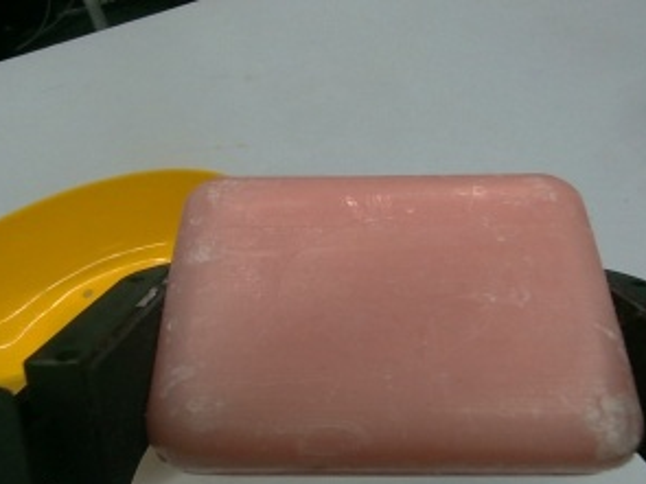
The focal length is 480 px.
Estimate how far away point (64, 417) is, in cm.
6.3
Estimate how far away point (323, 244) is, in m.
0.081
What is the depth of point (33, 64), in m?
0.334
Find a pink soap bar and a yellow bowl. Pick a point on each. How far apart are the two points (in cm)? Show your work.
Pink soap bar: at (390, 333), depth: about 7.3 cm
Yellow bowl: at (9, 285), depth: about 18.2 cm
Gap in the image plane: about 13.3 cm
Depth gap = 18.2 - 7.3 = 10.9 cm
Total distance = sqrt(gap in the image plane^2 + depth gap^2) = sqrt(13.3^2 + 10.9^2) = 17.2 cm
